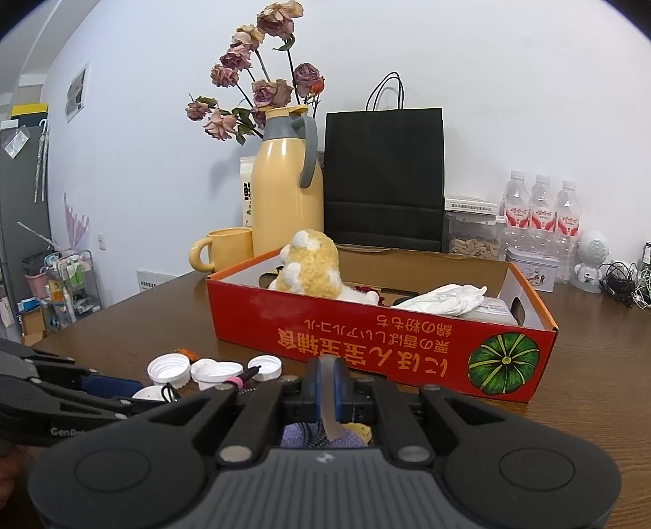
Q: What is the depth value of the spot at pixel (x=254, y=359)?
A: 27.0 cm
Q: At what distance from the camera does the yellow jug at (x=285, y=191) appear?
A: 50.2 cm
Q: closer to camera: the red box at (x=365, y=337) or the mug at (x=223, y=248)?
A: the red box
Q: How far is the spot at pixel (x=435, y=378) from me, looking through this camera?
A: 23.1 cm
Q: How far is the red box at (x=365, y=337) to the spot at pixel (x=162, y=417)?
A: 19.2 cm
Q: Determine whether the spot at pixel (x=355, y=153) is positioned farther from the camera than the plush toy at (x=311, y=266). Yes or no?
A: yes
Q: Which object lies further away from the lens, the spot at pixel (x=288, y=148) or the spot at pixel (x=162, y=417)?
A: the spot at pixel (x=288, y=148)
